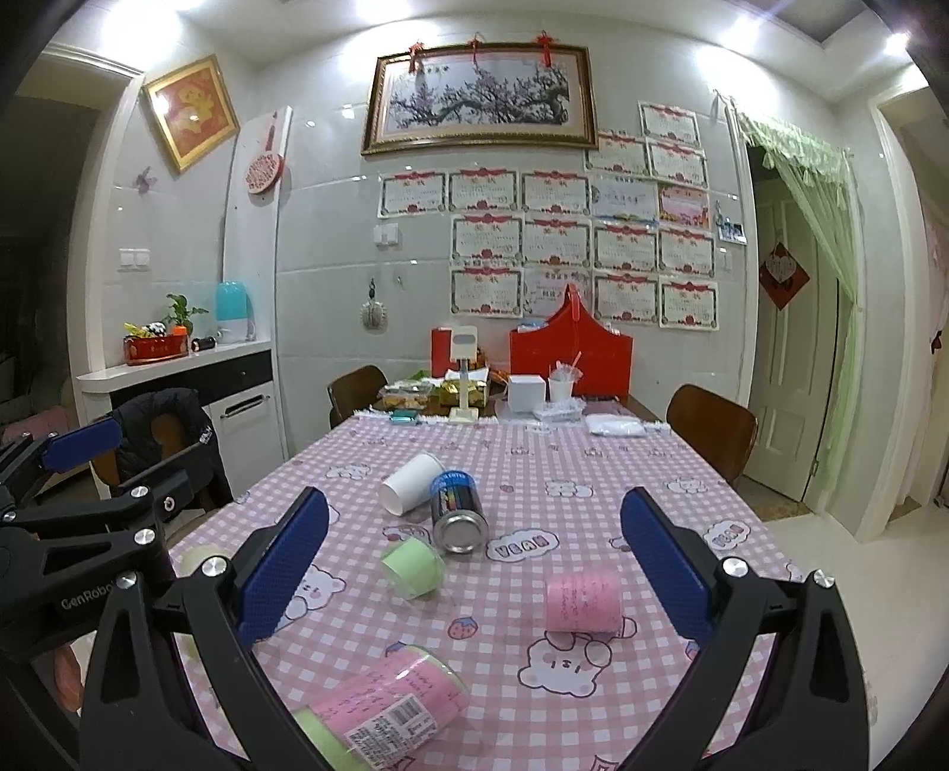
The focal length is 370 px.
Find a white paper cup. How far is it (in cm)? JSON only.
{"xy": [403, 491], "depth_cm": 48.2}
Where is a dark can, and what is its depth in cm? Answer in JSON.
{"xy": [459, 525], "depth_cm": 39.7}
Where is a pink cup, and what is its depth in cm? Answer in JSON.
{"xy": [585, 601], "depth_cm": 26.8}
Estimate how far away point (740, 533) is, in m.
0.394
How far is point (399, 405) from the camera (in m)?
1.037
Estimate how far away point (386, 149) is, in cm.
126.9
